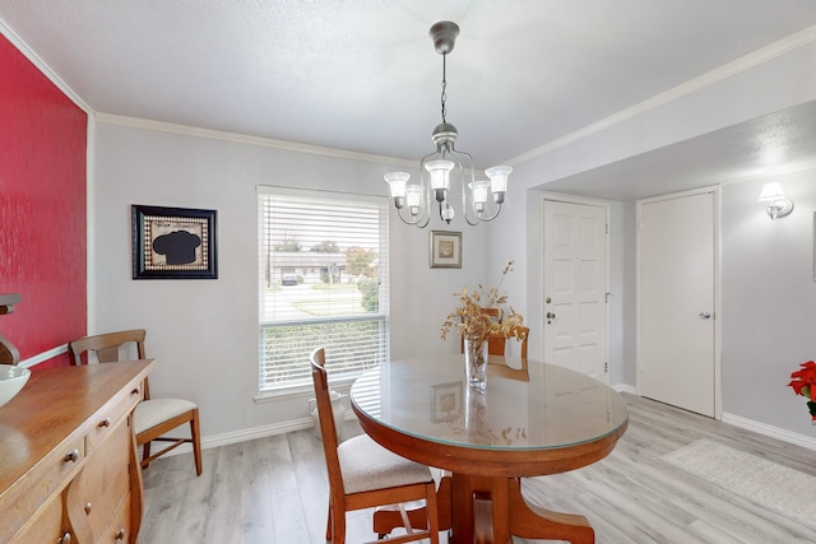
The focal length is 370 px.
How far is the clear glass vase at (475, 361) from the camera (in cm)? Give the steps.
Opposite edges: (475, 338), (475, 388)
Real span ~ 24.1 cm
Apparent span = 388 - 338 = 50 px
Distance from the camera = focal length * real span / apparent span = 370 * 24.1 / 50 = 178.3 cm
